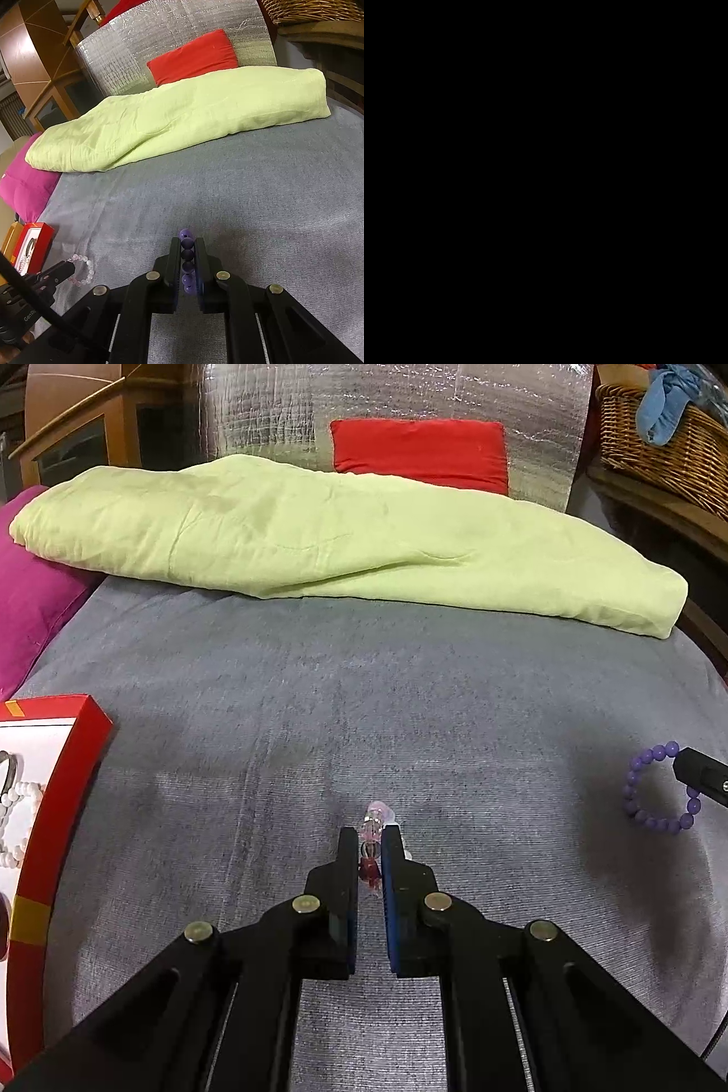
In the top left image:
Query: Tell me how far into the scene the point at (199, 177) sits, measured from the camera.
(1) 16.6cm
(2) 25.6cm
Result: 2
Query: Of the point at (57, 203) and the point at (150, 196), which one is farther from the camera?
(1) the point at (57, 203)
(2) the point at (150, 196)
Result: 1
Query: Do you think the point at (173, 219) or the point at (158, 193) is closer to the camera?
(1) the point at (158, 193)
(2) the point at (173, 219)
Result: 2
Query: How far is the point at (198, 140) from where the picture was taken?
(1) 131.8cm
(2) 64.8cm
(3) 31.8cm
Result: 3
Query: Guess how far the point at (160, 119) is from the lens.
(1) 125.5cm
(2) 66.3cm
(3) 35.0cm
Result: 3
Query: what's the real distance the point at (150, 196) to the point at (173, 219)
(1) 14.7cm
(2) 3.3cm
(3) 7.0cm
(4) 1.6cm
Result: 3
